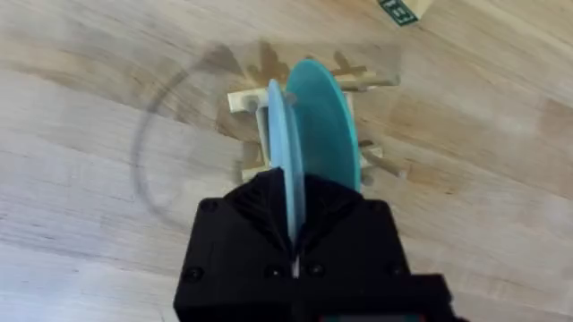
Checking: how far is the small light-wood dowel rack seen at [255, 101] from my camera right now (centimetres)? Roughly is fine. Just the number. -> 26
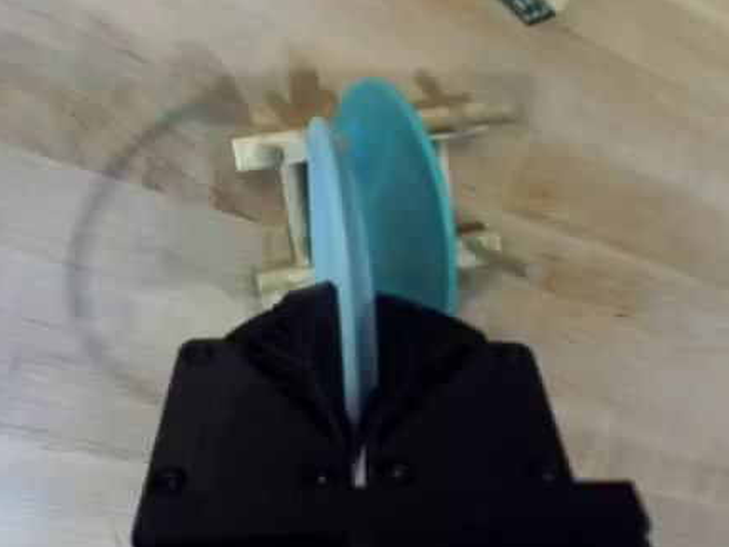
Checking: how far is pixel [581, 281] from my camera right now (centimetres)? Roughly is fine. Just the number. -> 35
